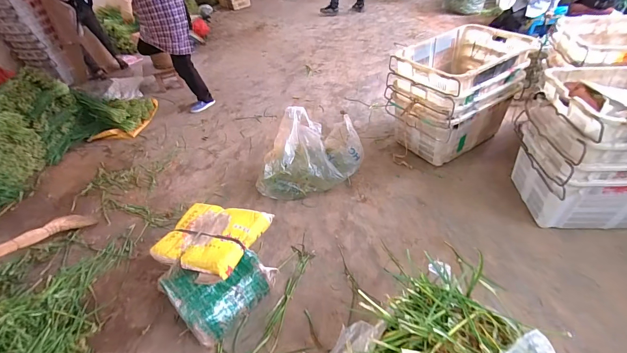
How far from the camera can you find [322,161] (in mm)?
1814

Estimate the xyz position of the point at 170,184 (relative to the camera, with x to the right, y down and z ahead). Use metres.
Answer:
(-0.938, 0.053, 2.067)

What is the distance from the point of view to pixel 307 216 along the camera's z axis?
5.743 ft

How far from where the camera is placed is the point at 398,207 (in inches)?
67.85

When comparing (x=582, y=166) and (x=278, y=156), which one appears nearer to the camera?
(x=582, y=166)

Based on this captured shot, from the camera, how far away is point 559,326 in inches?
47.35

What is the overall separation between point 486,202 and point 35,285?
2.332 meters

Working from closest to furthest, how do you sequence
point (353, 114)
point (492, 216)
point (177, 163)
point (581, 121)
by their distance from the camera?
point (581, 121), point (492, 216), point (177, 163), point (353, 114)

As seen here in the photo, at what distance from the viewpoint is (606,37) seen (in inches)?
68.39

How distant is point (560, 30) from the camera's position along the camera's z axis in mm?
1737

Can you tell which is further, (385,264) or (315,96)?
(315,96)

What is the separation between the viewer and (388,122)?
90.61 inches

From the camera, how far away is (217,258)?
1.218 metres

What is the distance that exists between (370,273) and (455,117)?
0.930 meters

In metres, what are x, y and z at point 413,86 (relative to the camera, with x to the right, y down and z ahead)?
(0.558, -0.503, 1.755)

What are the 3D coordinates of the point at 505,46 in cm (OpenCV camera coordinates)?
(113.7, -77.1, 185.9)

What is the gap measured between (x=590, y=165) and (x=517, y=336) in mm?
825

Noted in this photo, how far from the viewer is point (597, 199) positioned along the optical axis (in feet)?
4.388

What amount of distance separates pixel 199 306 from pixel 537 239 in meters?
1.496

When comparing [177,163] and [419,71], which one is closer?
[419,71]

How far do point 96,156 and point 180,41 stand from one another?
1.113m

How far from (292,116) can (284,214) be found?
0.605 meters

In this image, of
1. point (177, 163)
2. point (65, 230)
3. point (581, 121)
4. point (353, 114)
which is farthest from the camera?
point (353, 114)
